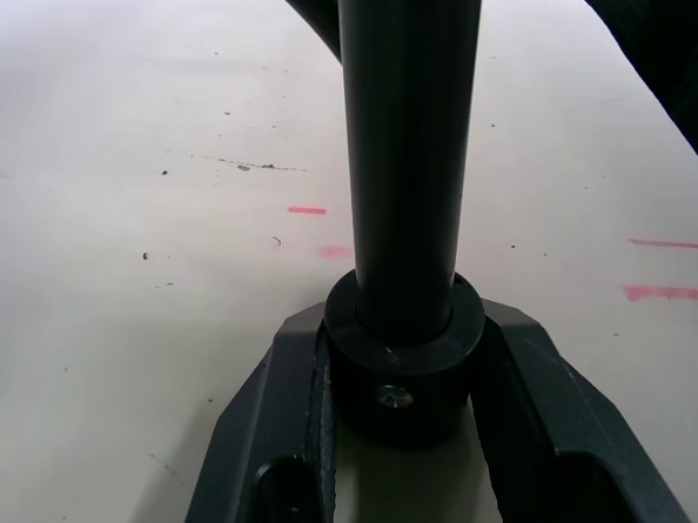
Question: Could you tell me how far apart pixel column 677, row 239 and pixel column 383, row 152 really are? Tell me briefly.
Answer: Roughly 11.1 cm.

Question: Estimate how far from the lens pixel column 383, row 152 is. Tell me briefly.
Answer: Looks like 6.1 cm.

Question: Give me the range from the camera to pixel column 559, row 249. Tell me briefly.
Answer: The depth is 12.5 cm.

Question: Pixel column 641, row 92 — depth? Tell me briefly.
Answer: 19.4 cm from the camera.

Question: Going by depth from the camera, is pixel column 150, row 461 the nearer one relative to pixel column 677, row 239? Return a boolean.
Answer: true

Question: depth of pixel column 102, row 454
Tell me briefly.
Answer: That's 8.8 cm.

Question: how far away is pixel column 393, row 456 from the camera in this shot
Tell me briefly.
Answer: Looks like 8.6 cm.

Question: Estimate the distance that separates pixel column 641, row 92 and pixel column 393, row 456. Tell me briefly.
Answer: Roughly 19.1 cm in a straight line.

